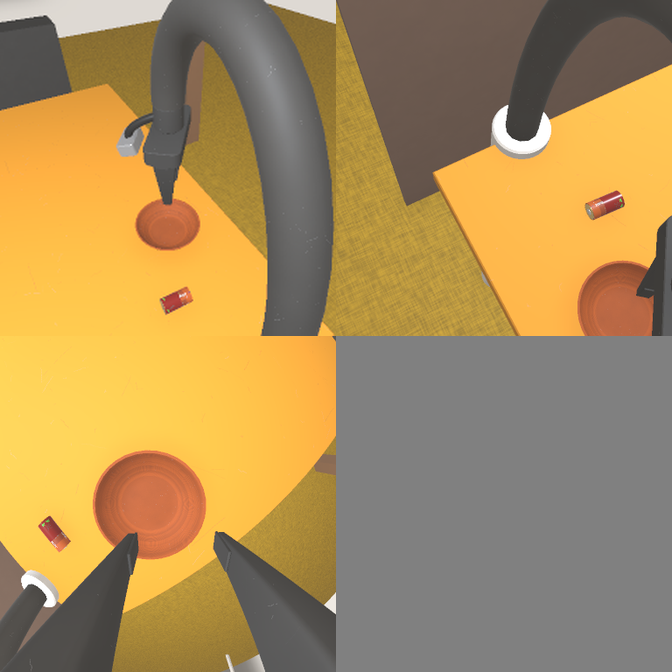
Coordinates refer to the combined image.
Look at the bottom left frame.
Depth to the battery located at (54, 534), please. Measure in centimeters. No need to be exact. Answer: About 19 centimeters
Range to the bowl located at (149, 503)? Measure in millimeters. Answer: About 207 millimeters
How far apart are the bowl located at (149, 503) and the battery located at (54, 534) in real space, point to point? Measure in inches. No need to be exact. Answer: About 6 inches
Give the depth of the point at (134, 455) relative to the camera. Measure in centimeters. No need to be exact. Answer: About 17 centimeters
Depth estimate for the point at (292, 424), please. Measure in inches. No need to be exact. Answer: About 7 inches
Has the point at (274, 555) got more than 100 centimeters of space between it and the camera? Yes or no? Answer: Yes
